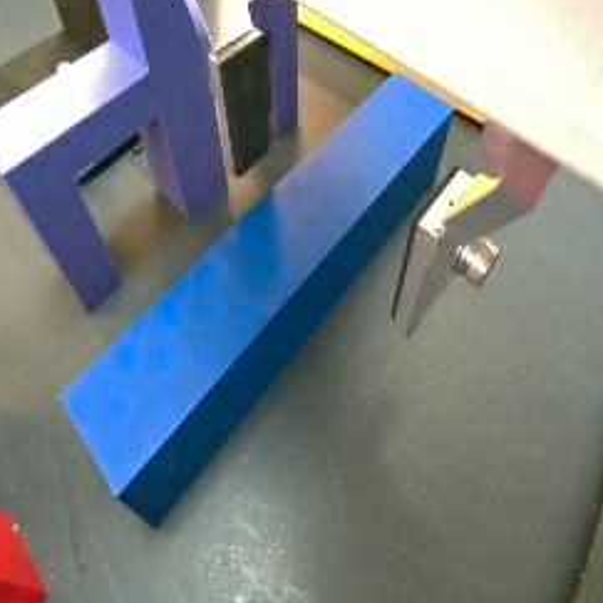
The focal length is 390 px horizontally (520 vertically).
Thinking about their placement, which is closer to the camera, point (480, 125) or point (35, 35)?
point (480, 125)

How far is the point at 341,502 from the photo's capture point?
0.496 ft

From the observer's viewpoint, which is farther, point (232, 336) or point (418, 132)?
point (418, 132)

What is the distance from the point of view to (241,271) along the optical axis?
15.4 centimetres

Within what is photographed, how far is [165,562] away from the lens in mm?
142

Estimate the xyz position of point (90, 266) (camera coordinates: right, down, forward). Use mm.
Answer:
(-98, -12, 179)

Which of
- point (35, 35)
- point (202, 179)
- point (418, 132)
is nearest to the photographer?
point (418, 132)

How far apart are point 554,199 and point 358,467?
0.554ft

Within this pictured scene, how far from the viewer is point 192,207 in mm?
214

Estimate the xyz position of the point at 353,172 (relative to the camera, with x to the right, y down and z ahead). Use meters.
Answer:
(0.024, -0.044, 0.178)

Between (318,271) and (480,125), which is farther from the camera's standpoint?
(480,125)

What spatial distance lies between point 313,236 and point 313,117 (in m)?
0.118

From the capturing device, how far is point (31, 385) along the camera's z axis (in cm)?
17.3

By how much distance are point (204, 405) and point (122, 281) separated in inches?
3.68

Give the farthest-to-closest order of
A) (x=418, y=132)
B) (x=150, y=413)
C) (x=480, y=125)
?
1. (x=480, y=125)
2. (x=418, y=132)
3. (x=150, y=413)

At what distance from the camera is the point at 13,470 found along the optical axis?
157 mm

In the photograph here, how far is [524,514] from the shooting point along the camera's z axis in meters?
0.149

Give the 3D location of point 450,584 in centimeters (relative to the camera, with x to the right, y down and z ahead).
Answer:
(5.4, 7.7, 13.9)

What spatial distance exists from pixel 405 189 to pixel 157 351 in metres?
0.131

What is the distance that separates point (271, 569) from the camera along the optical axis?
5.55 inches

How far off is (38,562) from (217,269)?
10.5 cm

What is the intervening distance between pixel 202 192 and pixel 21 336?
10.3 cm

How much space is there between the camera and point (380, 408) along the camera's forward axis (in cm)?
16.8
